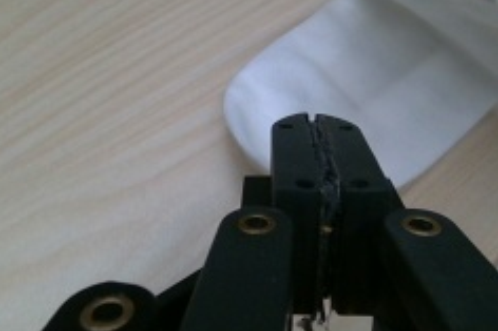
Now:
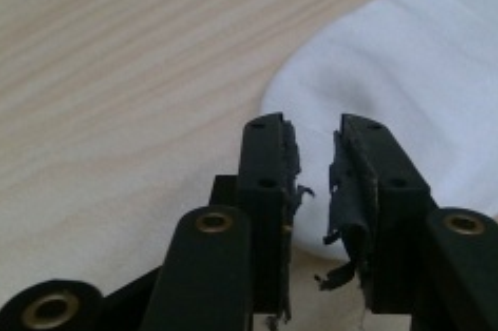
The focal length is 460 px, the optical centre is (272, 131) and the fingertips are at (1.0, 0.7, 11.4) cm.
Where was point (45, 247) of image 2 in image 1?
[42, 276]
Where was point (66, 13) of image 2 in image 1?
[58, 75]
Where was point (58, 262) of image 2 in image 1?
[52, 287]
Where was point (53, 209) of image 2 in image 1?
[48, 244]
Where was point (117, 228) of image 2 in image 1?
[100, 258]
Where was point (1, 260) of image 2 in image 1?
[6, 287]
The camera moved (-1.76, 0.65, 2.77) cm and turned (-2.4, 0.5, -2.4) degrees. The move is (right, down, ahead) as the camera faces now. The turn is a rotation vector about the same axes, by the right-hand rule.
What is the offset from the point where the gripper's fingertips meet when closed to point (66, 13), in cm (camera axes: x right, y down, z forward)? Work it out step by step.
Match in image 1: (58, 75)
Lens distortion: small
With the camera's turn undone = (58, 75) rotated by (2.4, -0.5, 2.4) degrees = (55, 46)
Shift in y = 46 - 13 = 33 px
Pixels from centre = 46 - 131 = -85 px
Depth = (focal length * move down - pixels from centre * move ahead) / shift = (460 * 0.65 - (-85) * 2.77) / 33 = (299 - (-235.45)) / 33 = 534.45 / 33 = 16.2 cm
Right of the camera = (x - centre x) * depth / focal length = (66 - 272) * 16.2 / 460 = -7.3 cm
Down from the camera = (y - centre y) * depth / focal length = (13 - 131) * 16.2 / 460 = -4.2 cm
From the fingertips = (right, down, depth) - fingertips = (-7.3, -4.2, 16.2) - (1.0, 0.7, 11.4) = (-8.3, -4.9, 4.8) cm
Between the fingers? no
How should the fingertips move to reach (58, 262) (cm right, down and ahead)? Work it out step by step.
Match in image 1: (52, 287)
Lens distortion: small
With the camera's turn undone = (52, 287) rotated by (2.4, -0.5, 2.4) degrees = (44, 257)
Shift in x = 44 - 58 = -14 px
Pixels from centre = 44 - 272 = -228 px
Depth = (focal length * move right - pixels from centre * move ahead) / shift = (460 * (-1.76) - (-228) * 2.77) / (-14) = (-809.6 - (-631.56)) / (-14) = -178.04 / (-14) = 12.7 cm
Right of the camera = (x - centre x) * depth / focal length = (58 - 272) * 12.7 / 460 = -5.9 cm
Down from the camera = (y - centre y) * depth / focal length = (262 - 131) * 12.7 / 460 = 3.6 cm
From the fingertips = (right, down, depth) - fingertips = (-5.9, 3.6, 12.7) - (1.0, 0.7, 11.4) = (-6.9, 2.9, 1.3) cm
Between the fingers? no
